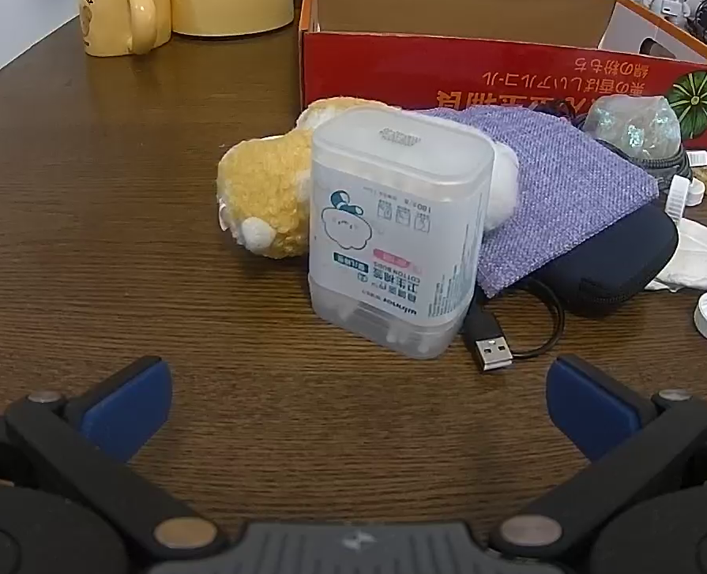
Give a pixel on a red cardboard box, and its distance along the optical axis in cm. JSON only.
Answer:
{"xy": [514, 82], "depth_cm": 36.3}

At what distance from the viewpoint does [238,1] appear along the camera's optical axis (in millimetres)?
534

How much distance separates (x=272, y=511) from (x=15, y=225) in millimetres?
227

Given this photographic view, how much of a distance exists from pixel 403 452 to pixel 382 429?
13 mm

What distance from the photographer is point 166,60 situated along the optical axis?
1.667 ft

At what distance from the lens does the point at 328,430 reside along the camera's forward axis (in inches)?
8.26

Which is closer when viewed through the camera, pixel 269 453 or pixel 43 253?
pixel 269 453

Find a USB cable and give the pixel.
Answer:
[490,349]

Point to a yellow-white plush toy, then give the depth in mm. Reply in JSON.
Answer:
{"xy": [268, 193], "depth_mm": 247}

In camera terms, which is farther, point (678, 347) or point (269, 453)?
point (678, 347)

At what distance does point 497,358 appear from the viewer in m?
0.226

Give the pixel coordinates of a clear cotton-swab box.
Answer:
(396, 232)

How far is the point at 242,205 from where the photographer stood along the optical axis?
24.7 cm

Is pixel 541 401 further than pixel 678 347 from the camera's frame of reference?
No

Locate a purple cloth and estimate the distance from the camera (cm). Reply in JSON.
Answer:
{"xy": [562, 177], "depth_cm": 27.3}

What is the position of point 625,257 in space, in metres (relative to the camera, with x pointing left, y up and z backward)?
(-0.121, 0.011, -0.243)

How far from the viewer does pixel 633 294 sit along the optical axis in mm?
246

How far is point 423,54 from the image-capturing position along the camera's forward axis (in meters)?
0.348

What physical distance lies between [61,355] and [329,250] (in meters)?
0.123

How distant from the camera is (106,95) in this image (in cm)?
43.8

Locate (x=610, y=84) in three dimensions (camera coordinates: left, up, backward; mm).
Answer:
(-180, 137, -366)

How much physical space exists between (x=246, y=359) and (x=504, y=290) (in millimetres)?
121
